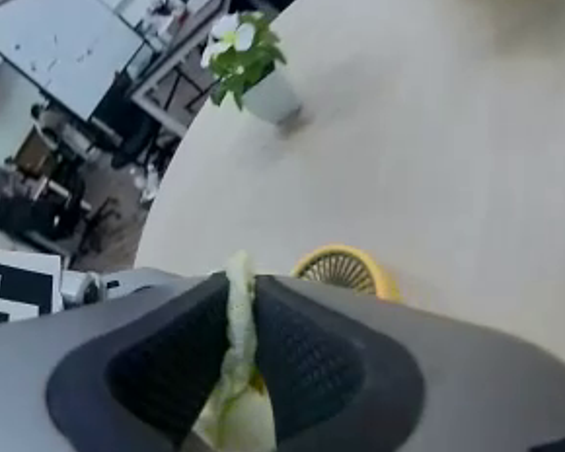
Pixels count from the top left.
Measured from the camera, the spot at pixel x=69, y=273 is 7.3 inches away.
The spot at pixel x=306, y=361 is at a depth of 3.6 inches.
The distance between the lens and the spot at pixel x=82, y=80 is 57.2 inches.
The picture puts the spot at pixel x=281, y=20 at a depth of 21.7 inches.
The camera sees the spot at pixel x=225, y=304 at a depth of 4.3 inches.
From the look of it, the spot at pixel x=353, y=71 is 12.8 inches from the camera.
